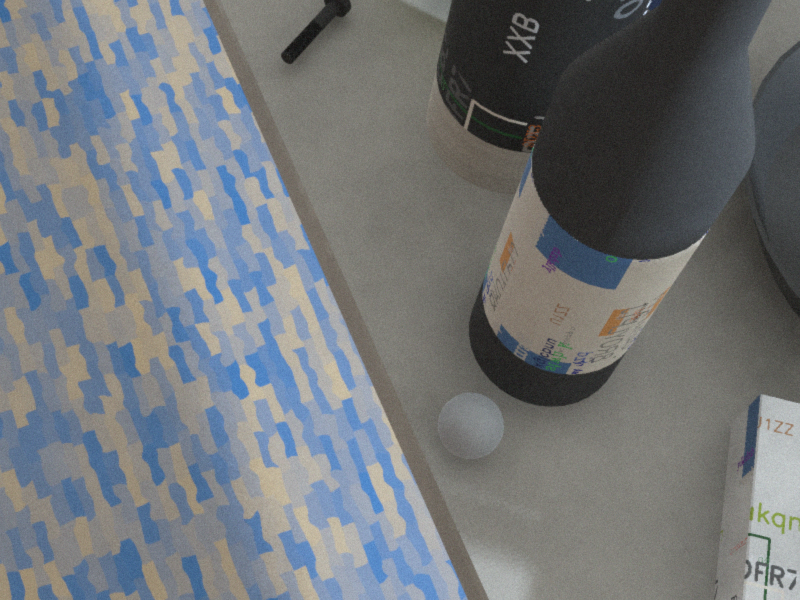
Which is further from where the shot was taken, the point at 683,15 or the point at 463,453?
the point at 463,453

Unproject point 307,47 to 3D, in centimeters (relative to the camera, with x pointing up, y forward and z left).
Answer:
(13.8, 68.4, 5.1)

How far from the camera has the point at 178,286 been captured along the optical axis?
4.831ft

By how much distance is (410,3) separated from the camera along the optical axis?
706mm

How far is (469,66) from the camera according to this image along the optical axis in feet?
1.92

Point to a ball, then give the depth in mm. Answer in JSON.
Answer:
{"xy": [470, 425], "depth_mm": 564}

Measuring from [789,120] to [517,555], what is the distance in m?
0.29

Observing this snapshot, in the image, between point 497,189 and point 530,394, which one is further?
point 497,189

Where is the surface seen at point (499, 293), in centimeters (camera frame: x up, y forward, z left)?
(0.3, 55.2, -4.4)

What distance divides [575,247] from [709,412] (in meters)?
0.18

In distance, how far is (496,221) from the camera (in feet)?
2.12

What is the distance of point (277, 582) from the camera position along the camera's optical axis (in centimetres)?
133.1

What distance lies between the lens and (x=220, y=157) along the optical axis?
155.8 cm

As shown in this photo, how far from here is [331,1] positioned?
686mm

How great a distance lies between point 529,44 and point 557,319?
0.12 metres

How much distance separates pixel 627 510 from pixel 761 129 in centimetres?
21.7

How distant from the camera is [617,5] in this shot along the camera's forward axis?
1.728 ft

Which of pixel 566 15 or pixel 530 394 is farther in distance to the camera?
pixel 530 394
